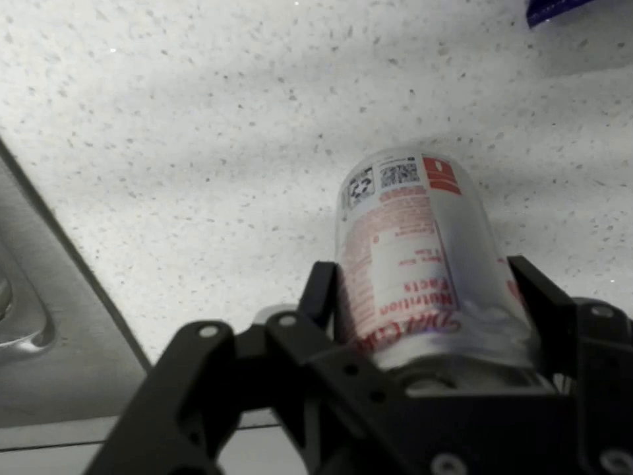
Input: The point at (99, 361) vs the point at (617, 210): is the first one farther from the camera?
[1] Yes
[2] No
Output: 1
Input: What is the true 3D distance from the point at (617, 210) to the point at (469, 167)?
[1] 11 centimeters
[2] 5 centimeters
[3] 8 centimeters
[4] 4 centimeters
Output: 3
Input: depth check: the point at (438, 356) vs the point at (469, 167), which is farther
[1] the point at (469, 167)
[2] the point at (438, 356)
Output: 1
Input: Could you estimate how far the point at (271, 241) is from the camera?
[1] 12 centimeters
[2] 6 centimeters
[3] 25 centimeters
[4] 49 centimeters
Output: 3
